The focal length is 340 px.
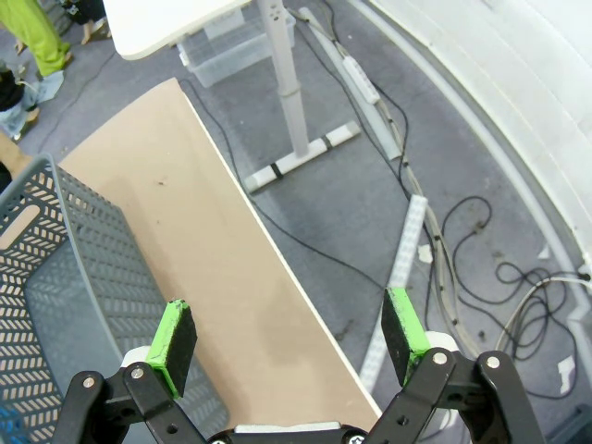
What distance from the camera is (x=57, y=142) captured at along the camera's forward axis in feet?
4.96

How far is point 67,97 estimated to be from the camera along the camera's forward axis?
5.226ft

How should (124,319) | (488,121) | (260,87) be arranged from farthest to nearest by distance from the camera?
(260,87) → (488,121) → (124,319)

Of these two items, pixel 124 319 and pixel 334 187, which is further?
pixel 334 187

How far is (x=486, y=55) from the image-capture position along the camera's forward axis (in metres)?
1.01

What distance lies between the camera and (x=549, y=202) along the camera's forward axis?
1078 millimetres

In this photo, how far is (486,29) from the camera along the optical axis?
91.4 cm

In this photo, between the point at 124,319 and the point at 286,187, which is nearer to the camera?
the point at 124,319

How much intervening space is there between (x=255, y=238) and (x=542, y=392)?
1350 millimetres

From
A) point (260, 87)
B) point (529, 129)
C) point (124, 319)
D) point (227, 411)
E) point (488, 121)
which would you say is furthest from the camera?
point (260, 87)

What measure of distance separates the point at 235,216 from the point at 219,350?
0.435 ft

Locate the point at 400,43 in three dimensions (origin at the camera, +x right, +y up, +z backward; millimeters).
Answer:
(507, 895, -1390)

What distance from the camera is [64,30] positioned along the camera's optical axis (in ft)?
6.10

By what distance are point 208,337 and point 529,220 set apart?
132.4 cm

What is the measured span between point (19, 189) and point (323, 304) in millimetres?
1035

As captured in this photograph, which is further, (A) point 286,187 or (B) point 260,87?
(B) point 260,87

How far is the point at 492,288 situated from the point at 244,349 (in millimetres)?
1113

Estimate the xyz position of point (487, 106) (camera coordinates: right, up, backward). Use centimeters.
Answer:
(80.4, 51.8, -118.7)

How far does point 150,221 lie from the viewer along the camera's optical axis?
345mm

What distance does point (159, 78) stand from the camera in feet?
4.94

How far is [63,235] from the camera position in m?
0.34

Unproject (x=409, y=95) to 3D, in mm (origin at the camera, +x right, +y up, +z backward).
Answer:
(493, 583, -1323)

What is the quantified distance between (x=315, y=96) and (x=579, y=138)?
1069mm
